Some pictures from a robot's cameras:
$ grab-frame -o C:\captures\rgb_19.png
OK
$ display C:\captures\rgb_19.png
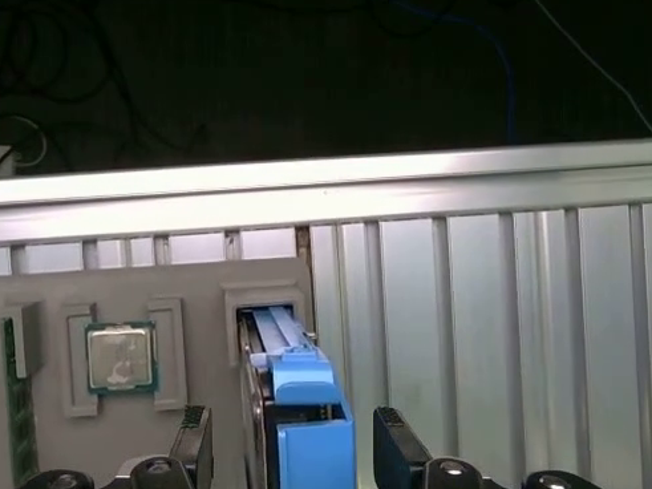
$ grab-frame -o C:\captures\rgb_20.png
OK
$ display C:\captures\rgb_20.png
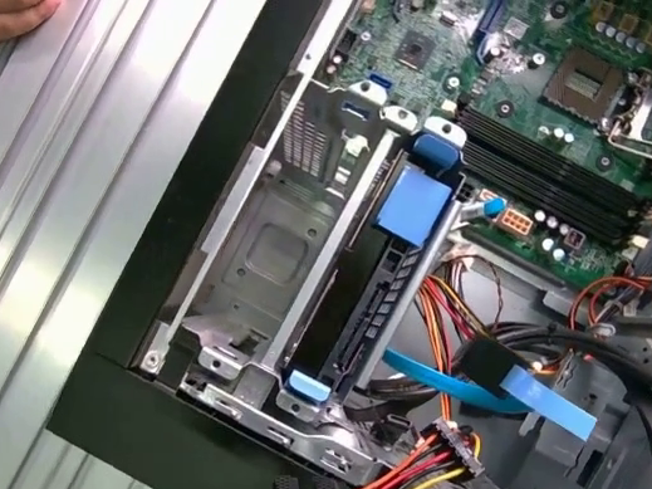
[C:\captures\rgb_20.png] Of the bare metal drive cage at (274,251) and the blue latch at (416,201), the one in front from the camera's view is the blue latch.
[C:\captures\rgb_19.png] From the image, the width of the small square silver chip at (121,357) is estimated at 1.4 inches.
